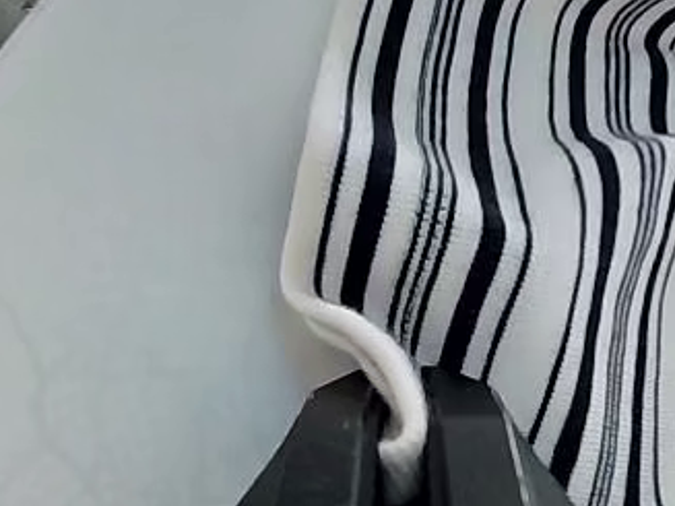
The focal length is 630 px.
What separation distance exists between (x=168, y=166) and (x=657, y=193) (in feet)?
0.280

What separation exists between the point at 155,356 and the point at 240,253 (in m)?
0.021

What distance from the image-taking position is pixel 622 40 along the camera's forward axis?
0.398 feet

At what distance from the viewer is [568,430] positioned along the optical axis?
94mm

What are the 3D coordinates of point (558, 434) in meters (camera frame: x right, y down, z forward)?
(0.035, 0.029, 0.093)

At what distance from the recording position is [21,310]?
101 millimetres

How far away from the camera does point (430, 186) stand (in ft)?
0.318

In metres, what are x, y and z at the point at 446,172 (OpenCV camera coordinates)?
(0.017, -0.013, 0.101)

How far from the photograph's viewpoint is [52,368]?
0.322ft

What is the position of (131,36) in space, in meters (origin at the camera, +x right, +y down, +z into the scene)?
(-0.034, -0.036, 0.119)

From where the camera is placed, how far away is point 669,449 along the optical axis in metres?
0.097

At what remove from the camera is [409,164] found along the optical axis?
9.9cm

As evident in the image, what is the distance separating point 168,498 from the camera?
0.092 m

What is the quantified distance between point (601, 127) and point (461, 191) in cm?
3.6

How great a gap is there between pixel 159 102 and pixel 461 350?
66 mm

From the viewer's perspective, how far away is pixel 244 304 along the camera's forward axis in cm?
10.2
